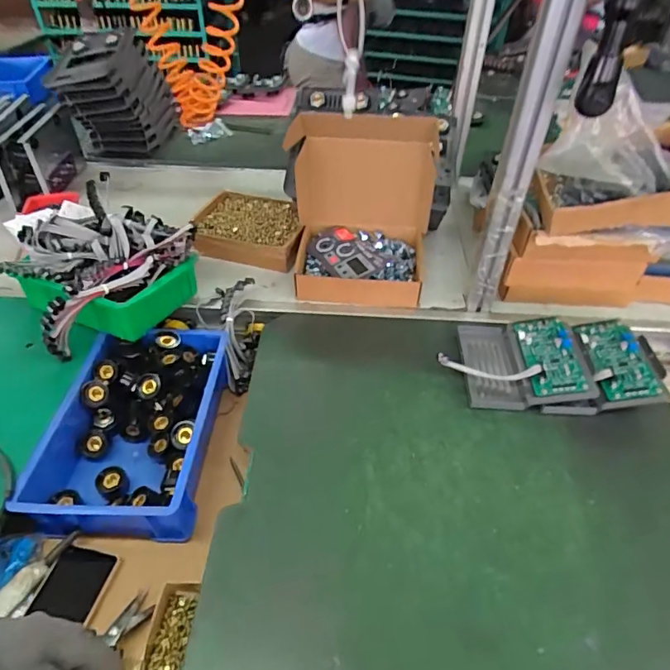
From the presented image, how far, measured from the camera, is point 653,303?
815 millimetres

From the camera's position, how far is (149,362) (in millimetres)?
719

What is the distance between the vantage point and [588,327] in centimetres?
70.8

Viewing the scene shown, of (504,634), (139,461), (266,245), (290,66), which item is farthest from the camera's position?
(290,66)

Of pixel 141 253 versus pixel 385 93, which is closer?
pixel 141 253

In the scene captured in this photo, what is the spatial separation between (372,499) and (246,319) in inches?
15.15

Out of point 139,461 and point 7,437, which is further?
point 139,461

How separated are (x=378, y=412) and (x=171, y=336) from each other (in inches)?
13.17

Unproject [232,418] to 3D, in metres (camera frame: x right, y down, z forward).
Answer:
(-0.158, 0.129, 0.732)

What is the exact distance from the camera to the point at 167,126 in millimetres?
1221

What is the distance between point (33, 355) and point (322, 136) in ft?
1.833

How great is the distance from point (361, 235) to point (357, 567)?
1.901ft

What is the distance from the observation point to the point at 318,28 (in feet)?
5.719

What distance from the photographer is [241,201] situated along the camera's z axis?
3.128ft

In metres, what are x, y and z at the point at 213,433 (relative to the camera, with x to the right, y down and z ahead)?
(-0.179, 0.146, 0.699)

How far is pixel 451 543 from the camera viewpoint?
1.681ft

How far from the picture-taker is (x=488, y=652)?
1.446 feet

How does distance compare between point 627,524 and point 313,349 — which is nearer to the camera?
point 627,524

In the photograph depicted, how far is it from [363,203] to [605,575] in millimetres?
677

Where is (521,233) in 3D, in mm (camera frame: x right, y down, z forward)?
(275, -149, 696)

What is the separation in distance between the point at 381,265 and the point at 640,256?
39.1 cm

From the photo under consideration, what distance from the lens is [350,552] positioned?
0.510m

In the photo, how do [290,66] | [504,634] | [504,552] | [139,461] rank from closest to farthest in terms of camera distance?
[504,634], [504,552], [139,461], [290,66]
